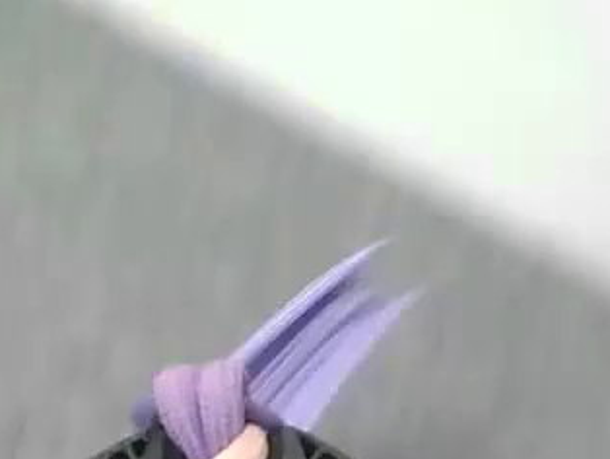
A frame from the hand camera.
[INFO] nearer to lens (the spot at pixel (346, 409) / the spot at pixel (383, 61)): The spot at pixel (346, 409)
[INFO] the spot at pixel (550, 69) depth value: 47.2 cm
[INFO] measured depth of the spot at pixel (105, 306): 42.9 cm
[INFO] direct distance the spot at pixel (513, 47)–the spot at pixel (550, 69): 2.3 cm
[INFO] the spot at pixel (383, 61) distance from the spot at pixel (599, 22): 12.0 cm
